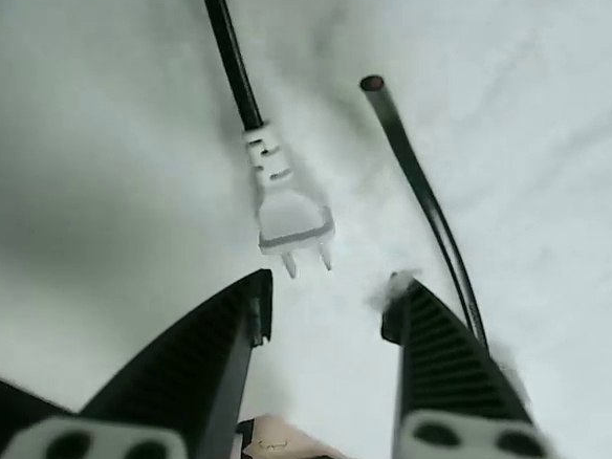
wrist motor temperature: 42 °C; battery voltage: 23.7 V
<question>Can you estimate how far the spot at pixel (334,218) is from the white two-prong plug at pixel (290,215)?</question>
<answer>1.4 cm</answer>
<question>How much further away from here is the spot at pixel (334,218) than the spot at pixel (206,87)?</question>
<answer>2.0 cm</answer>
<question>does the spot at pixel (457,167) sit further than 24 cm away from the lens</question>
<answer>Nope</answer>
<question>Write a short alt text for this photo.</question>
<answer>Gripper near a white plug and black cable</answer>
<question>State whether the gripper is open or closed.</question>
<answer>The gripper is open, with a clear gap between its two fingers.</answer>
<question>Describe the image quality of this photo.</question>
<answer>The photo is somewhat soft and low in resolution, with a bright, pale background.</answer>
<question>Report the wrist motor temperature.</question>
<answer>42 °C</answer>
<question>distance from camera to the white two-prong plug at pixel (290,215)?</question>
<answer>15.0 cm</answer>
